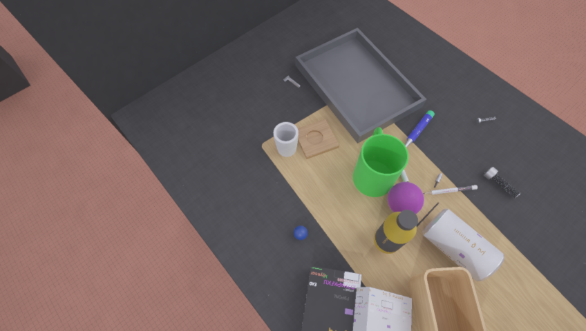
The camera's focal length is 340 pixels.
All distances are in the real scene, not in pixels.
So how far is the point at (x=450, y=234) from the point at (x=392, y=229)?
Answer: 12.0 cm
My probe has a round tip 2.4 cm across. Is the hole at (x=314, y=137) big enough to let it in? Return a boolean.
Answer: true
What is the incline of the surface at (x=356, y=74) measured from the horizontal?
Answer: 0°
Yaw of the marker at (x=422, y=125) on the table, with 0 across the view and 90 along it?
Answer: 51°
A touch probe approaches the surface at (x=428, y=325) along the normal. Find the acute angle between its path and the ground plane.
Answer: 0°
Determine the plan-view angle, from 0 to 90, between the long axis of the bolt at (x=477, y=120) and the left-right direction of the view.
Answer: 9°
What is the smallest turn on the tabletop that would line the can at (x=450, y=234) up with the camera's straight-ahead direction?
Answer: 42°
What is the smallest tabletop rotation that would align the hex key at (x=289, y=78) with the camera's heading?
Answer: 44°
